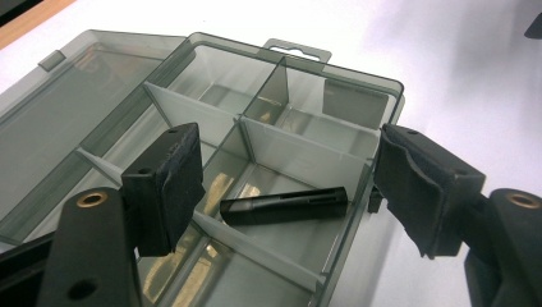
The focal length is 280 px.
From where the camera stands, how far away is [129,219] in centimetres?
6.8

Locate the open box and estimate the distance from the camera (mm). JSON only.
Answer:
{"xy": [358, 77], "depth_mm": 142}

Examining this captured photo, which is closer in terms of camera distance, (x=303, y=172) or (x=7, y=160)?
(x=303, y=172)

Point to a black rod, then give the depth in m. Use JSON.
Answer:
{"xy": [285, 206], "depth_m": 0.135}

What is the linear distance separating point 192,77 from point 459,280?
0.19m

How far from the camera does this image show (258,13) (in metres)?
0.26

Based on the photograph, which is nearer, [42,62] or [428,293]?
[428,293]

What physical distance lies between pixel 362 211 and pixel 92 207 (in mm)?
83

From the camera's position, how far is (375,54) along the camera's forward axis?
209 millimetres

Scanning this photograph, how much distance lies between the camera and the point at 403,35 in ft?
0.71

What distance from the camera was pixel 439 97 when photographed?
7.05 inches

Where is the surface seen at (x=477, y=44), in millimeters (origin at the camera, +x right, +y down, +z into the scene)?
(152, -81, 203)

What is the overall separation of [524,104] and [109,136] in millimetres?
243

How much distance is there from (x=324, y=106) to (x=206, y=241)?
10.2cm

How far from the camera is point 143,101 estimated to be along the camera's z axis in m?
0.16

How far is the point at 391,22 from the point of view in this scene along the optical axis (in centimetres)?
22.8

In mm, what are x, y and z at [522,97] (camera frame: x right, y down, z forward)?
(157, -35, 172)

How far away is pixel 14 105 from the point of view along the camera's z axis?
0.21 metres
